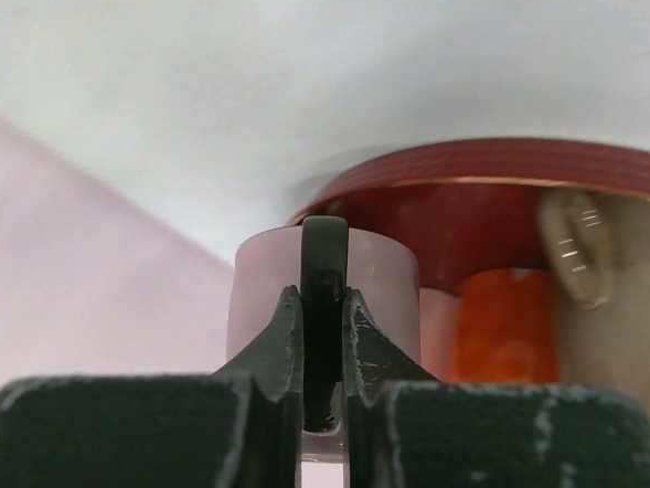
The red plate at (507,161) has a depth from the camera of 15 cm.
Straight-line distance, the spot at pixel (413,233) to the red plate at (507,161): 9 cm.
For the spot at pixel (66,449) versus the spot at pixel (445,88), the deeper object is the spot at pixel (445,88).
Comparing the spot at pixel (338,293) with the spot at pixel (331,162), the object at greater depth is the spot at pixel (331,162).
